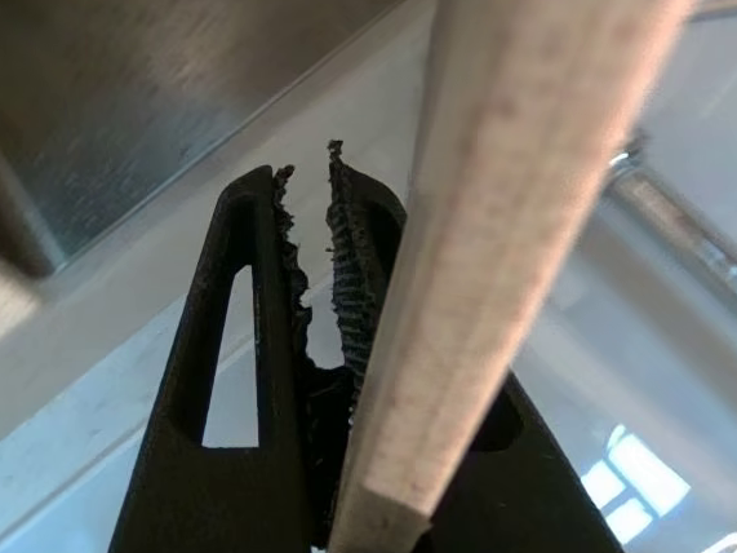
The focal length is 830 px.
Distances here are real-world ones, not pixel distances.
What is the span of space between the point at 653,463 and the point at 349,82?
0.242 meters

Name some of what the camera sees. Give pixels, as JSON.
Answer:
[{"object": "board", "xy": [541, 79]}]

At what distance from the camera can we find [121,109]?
0.395 m

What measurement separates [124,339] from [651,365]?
0.275 metres

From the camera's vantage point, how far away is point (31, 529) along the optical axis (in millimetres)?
434

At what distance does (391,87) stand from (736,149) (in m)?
0.199

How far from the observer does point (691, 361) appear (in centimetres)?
45.6

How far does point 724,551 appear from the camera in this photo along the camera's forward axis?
0.437 metres

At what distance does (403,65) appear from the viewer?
423mm

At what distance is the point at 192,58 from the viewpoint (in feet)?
1.314

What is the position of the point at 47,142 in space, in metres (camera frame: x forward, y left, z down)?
(0.390, 0.159, -0.066)

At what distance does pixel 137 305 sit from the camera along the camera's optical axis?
0.427m

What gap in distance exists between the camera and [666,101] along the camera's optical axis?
1.627 ft

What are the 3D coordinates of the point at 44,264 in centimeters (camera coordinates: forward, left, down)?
(37.1, 15.1, -0.5)

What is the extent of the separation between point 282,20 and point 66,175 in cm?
13.1
